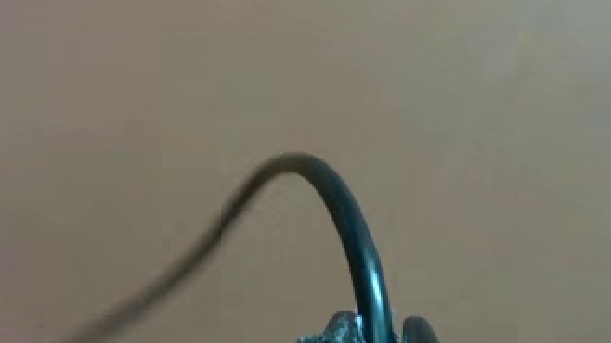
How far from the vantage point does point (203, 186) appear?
0.50 m

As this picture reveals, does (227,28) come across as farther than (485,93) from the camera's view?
Yes

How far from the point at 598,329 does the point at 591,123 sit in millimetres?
130

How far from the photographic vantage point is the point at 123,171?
1.771 feet

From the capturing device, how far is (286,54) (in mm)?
446

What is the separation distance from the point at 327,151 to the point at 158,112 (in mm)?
157

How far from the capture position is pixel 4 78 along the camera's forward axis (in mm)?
596

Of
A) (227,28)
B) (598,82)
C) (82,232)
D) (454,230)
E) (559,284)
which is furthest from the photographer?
(82,232)

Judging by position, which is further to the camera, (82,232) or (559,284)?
(82,232)

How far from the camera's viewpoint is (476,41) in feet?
1.23

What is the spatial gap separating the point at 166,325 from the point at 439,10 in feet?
1.13

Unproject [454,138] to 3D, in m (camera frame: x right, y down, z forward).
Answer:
(0.100, -0.022, 0.392)

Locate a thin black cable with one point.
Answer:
(355,240)

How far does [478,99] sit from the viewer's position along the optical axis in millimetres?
381

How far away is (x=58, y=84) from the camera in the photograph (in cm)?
56.3

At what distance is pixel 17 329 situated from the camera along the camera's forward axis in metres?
0.62

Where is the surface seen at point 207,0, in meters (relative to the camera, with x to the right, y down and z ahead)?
(-0.075, -0.133, 0.475)

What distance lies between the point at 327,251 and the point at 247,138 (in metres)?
0.11
